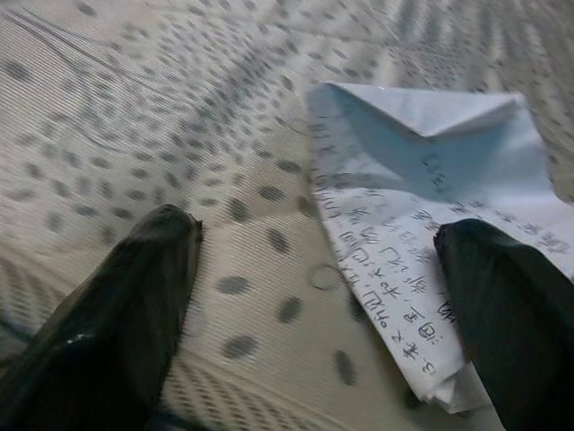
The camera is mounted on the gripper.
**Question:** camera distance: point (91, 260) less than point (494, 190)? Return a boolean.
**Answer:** True

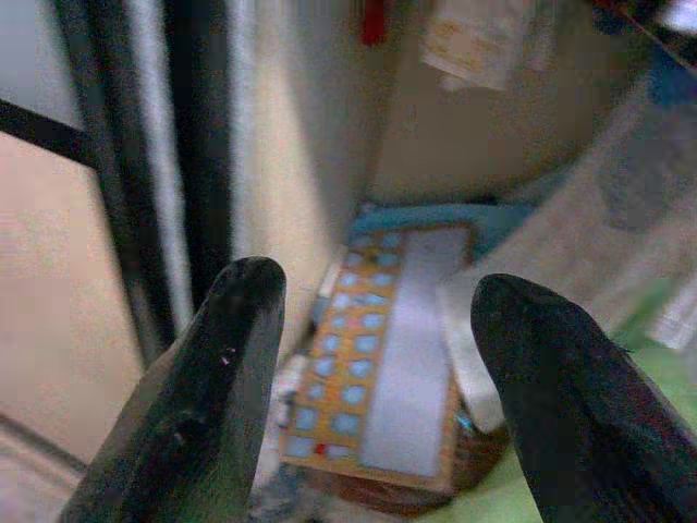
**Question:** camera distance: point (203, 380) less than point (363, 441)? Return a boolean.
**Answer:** True

